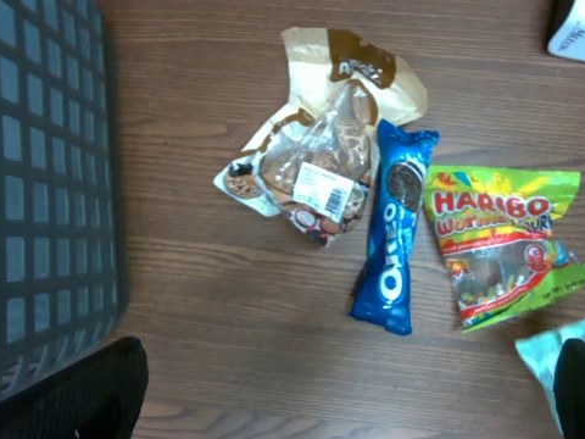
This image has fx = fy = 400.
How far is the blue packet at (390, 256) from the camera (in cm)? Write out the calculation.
Real span ~ 18.0 cm
Edge pixels: (380, 324), (409, 133)
Apparent span = sqrt((409 - 380)**2 + (324 - 133)**2) = 193 px
Distance from the camera = focal length * real span / apparent span = 400 * 18.0 / 193 = 37.3 cm
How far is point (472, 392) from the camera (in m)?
0.389
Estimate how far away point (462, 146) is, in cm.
40.4
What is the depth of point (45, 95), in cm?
27.7
